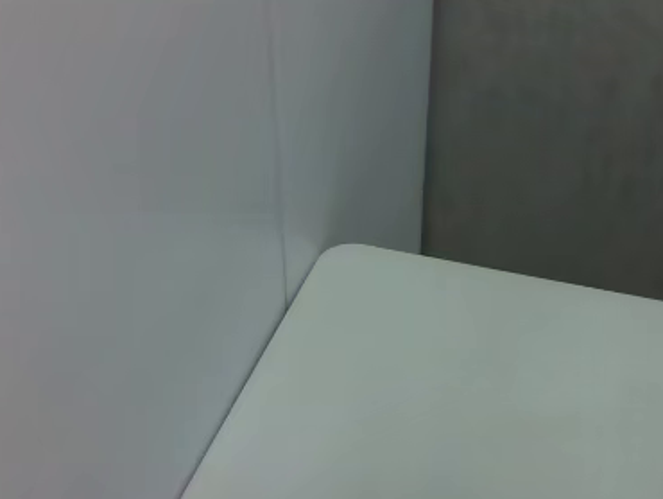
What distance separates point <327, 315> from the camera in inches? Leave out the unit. 30.0
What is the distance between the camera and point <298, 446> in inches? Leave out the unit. 26.2
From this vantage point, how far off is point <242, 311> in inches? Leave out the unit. 26.8
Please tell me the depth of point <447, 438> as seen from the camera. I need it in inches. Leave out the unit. 26.3
